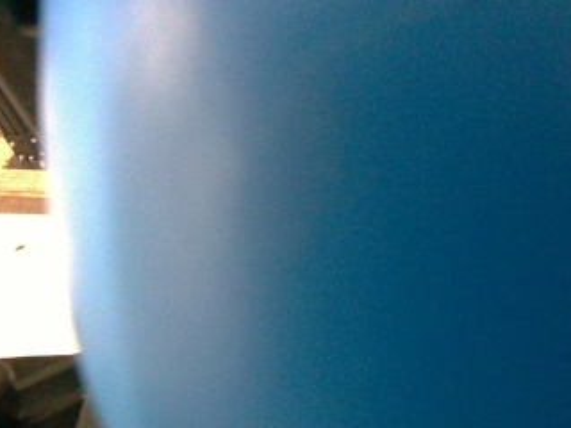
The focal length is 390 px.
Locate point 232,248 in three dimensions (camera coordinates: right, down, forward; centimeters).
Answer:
(-0.6, 0.4, 4.6)

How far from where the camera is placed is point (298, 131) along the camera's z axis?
4.1 centimetres

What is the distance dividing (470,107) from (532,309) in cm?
2.1

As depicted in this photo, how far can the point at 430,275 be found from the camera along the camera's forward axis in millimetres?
39

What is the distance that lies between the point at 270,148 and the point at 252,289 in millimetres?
16

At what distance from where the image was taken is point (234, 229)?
1.78 inches

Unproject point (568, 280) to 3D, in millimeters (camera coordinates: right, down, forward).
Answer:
(27, 6, 36)

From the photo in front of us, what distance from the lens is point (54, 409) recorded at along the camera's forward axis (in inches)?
2.63

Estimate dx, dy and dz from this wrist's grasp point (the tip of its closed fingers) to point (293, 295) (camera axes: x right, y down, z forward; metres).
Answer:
(-0.015, 0.003, -0.068)

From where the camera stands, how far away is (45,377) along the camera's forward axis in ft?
0.225

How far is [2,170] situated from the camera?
39.77 inches

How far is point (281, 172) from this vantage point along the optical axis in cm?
4.2

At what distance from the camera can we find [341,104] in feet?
0.129

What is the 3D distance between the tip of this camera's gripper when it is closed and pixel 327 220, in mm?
71

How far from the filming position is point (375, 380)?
4.3 centimetres

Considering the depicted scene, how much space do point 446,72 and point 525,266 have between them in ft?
0.067

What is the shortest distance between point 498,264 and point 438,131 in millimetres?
15

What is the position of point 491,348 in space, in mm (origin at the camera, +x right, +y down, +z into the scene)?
(21, 14, 38)

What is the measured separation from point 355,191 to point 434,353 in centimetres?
1.9
